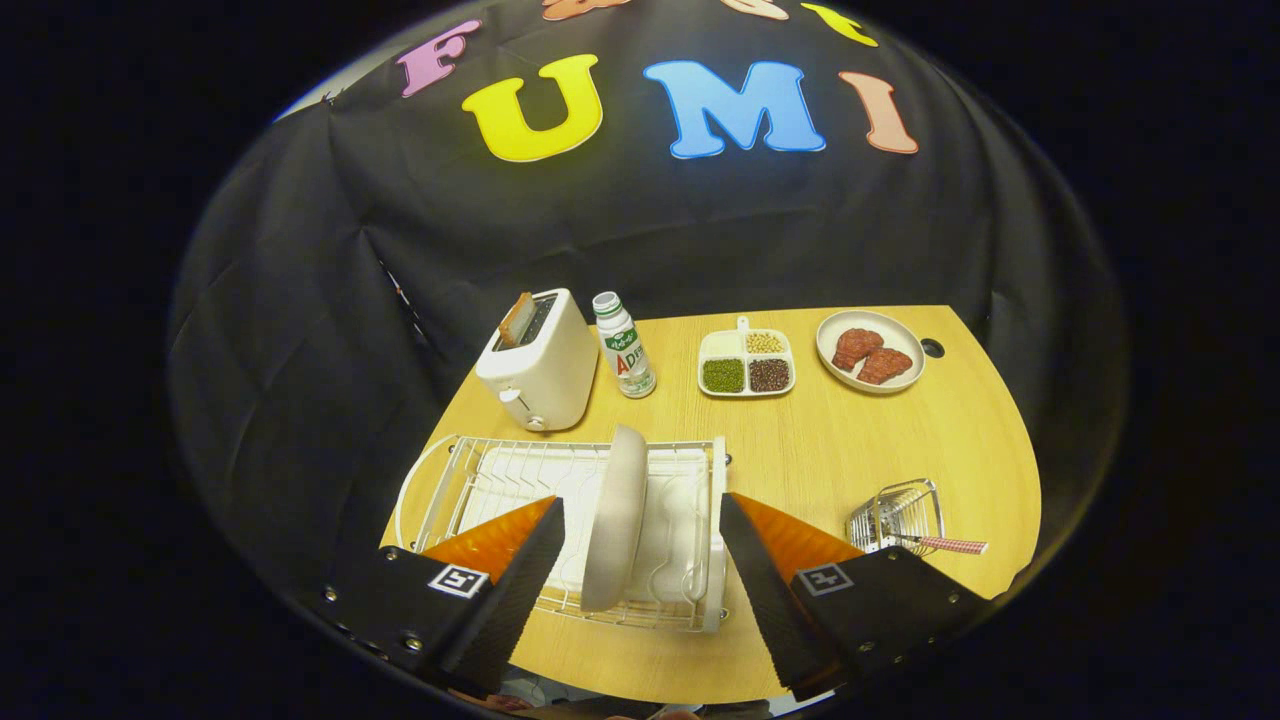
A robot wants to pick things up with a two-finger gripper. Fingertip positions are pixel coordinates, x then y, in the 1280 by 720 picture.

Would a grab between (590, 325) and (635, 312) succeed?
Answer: Yes

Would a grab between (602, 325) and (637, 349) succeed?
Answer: No

